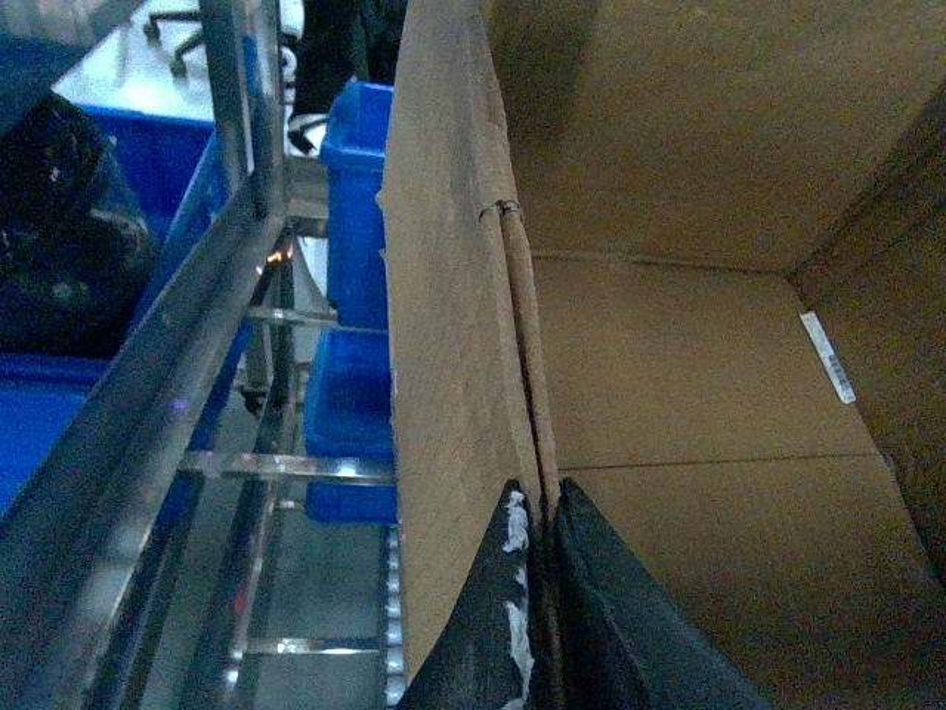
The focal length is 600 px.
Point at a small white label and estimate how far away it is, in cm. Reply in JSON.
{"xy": [819, 339], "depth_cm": 39.8}
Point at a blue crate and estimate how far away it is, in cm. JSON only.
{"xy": [343, 154], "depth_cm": 48.5}
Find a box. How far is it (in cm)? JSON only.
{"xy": [720, 170], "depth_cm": 33.4}
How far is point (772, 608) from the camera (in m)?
0.294
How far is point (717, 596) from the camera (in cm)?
29.1
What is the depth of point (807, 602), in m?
0.299
